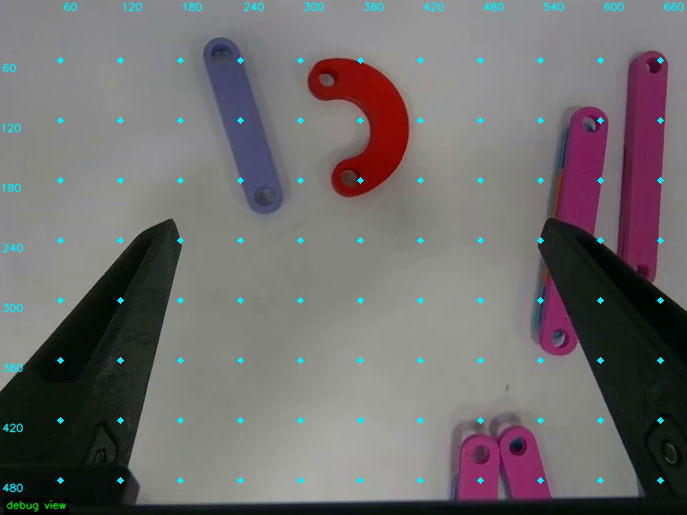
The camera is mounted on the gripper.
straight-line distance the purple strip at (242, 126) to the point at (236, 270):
7.0 centimeters
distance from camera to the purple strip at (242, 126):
21.9 centimeters
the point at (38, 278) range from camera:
21.4 centimeters
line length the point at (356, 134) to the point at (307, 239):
6.0 centimeters
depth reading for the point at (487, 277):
24.4 centimeters
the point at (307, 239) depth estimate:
23.2 centimeters
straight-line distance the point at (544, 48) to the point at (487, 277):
12.9 centimeters
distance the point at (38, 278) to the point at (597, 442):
29.7 centimeters
